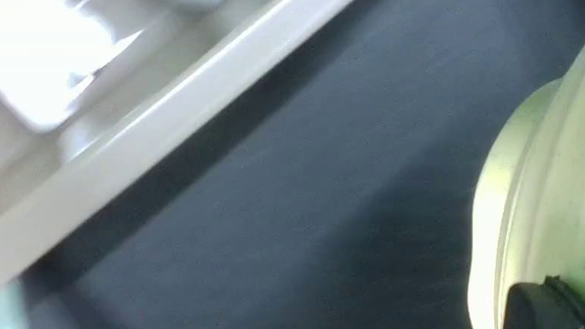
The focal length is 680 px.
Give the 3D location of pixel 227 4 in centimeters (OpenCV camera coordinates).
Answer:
(-2.6, -6.4, 27.3)

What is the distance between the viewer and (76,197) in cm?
19.1

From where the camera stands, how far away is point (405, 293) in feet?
1.03

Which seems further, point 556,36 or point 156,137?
point 556,36

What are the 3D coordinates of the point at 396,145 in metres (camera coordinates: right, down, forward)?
(0.048, -0.009, 0.314)

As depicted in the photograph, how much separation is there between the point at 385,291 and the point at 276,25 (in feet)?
0.51

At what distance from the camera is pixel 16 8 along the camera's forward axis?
0.875ft

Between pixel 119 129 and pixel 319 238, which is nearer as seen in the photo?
pixel 119 129

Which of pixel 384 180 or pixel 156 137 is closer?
pixel 156 137

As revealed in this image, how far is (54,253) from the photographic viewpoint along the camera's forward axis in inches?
10.97

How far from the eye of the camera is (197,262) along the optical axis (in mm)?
292

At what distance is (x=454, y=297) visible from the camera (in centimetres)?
31.8

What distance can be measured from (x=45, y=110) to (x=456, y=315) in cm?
20.2

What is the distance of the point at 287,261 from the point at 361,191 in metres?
0.05

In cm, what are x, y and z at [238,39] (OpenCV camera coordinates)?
(-1.6, -3.6, 19.6)

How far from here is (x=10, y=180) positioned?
0.26 metres

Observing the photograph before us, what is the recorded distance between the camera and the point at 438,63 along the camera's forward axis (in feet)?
1.05

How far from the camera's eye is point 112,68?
0.895 feet

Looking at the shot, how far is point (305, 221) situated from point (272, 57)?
11.8cm

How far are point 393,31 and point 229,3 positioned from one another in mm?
84

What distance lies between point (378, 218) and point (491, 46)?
0.331ft
